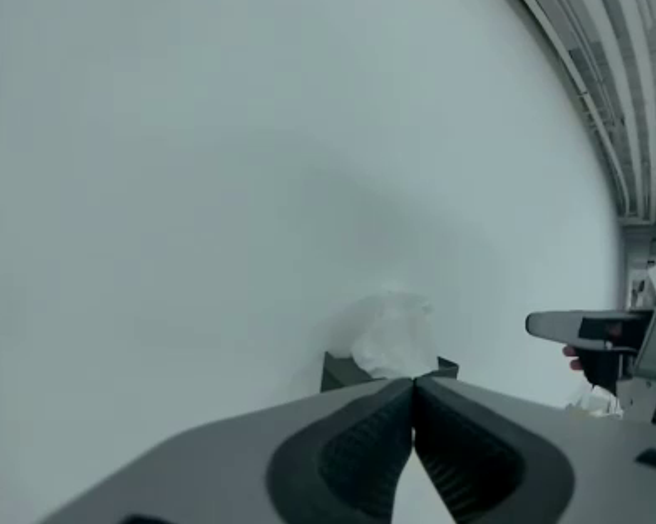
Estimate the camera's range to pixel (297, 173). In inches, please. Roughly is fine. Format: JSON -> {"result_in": 12}
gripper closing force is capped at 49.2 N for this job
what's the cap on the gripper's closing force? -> 49.2 N
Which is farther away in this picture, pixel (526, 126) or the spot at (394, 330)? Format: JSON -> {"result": "pixel (526, 126)"}
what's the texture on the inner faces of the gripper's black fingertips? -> they have a ridged, ribbed texture.
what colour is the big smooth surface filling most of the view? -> it's a pale white with a slightly greenish grey tint.
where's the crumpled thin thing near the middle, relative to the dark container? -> it's sticking up out of the dark container.
